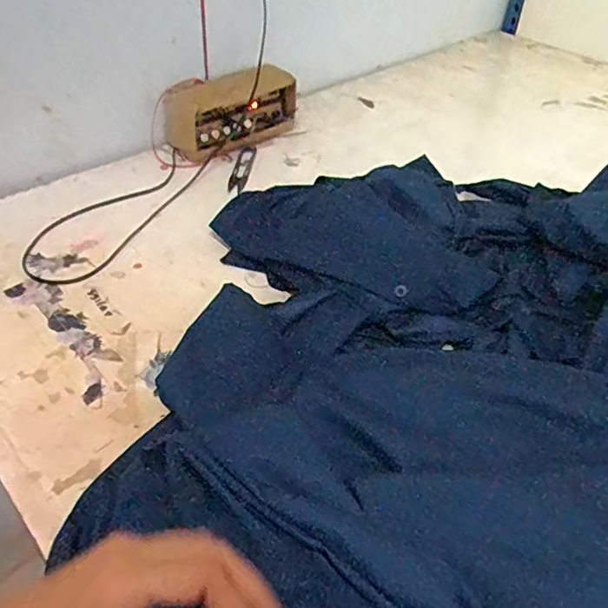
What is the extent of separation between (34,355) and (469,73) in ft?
2.884

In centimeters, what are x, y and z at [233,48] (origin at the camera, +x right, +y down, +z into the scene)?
(-9.9, -35.9, 78.4)

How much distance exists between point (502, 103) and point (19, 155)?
73.0 cm

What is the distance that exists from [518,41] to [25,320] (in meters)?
1.060

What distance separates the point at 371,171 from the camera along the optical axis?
65.0cm

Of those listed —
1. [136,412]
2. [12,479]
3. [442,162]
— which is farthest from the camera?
[442,162]

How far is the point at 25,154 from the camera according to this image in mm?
687

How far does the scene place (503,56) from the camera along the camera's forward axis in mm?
1086

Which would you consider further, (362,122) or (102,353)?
(362,122)

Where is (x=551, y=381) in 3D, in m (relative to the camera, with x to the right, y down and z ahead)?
(0.210, 0.066, 0.475)

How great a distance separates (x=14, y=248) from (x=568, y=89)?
897 mm

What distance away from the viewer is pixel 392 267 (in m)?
0.559

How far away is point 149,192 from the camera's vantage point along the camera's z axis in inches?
27.27

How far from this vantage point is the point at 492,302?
1.782 feet

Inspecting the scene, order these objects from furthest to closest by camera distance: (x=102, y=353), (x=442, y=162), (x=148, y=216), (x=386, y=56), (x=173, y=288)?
1. (x=386, y=56)
2. (x=442, y=162)
3. (x=148, y=216)
4. (x=173, y=288)
5. (x=102, y=353)

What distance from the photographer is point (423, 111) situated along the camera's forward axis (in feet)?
2.946

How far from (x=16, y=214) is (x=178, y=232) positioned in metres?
0.191

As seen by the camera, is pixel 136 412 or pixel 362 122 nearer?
pixel 136 412

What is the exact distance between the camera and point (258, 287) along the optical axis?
23.18 inches

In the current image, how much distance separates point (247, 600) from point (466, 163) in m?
0.705

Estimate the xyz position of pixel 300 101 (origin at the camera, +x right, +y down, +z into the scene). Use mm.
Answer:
(-5, -334, 921)

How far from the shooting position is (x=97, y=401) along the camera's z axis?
477 mm
